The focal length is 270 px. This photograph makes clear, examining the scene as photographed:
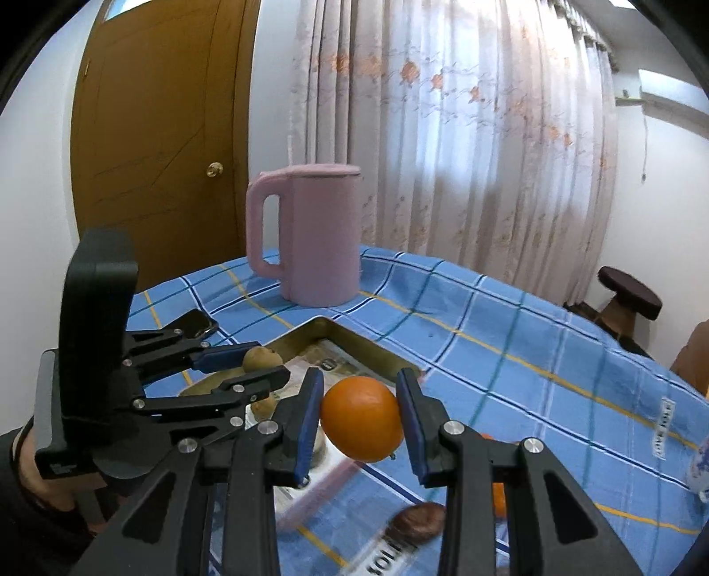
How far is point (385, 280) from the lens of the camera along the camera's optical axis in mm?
478

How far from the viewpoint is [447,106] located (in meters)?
0.902

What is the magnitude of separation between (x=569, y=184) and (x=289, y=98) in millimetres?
1737

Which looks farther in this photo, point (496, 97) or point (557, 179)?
point (557, 179)

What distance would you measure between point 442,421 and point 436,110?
47.10 inches

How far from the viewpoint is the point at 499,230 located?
3.967ft

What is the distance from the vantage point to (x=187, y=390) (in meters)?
0.208

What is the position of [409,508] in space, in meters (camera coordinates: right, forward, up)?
(0.039, 0.159, -0.153)

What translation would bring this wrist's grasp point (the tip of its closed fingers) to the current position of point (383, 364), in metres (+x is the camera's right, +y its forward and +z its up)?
(0.027, 0.162, -0.028)

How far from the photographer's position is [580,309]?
1.837m

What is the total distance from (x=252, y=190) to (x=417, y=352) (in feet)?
1.011

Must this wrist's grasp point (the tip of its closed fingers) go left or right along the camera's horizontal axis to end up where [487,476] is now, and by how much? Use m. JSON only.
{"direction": "right", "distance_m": 0.032}

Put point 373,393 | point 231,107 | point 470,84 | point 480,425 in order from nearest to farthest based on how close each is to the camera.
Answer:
point 373,393 < point 480,425 < point 231,107 < point 470,84

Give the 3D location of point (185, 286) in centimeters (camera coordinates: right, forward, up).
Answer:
(-29.9, 40.4, 3.3)

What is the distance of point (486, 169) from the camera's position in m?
1.070

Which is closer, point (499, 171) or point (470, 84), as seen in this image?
point (470, 84)

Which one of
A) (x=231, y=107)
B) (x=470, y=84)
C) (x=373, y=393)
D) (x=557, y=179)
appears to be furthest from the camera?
(x=557, y=179)

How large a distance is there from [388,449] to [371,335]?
10.52 inches

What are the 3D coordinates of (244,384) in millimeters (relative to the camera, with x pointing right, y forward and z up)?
(-70, 154, -50)

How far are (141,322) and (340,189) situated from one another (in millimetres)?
368

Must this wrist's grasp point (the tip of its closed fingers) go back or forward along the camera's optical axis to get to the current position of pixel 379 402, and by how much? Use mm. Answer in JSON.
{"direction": "back", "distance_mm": 23}

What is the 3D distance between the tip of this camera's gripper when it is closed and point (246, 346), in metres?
0.104

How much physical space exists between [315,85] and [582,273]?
2.315 m

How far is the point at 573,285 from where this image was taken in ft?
5.656

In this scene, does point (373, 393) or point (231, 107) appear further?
point (231, 107)

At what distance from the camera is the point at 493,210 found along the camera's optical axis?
118.8 cm

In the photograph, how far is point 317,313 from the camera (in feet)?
1.356
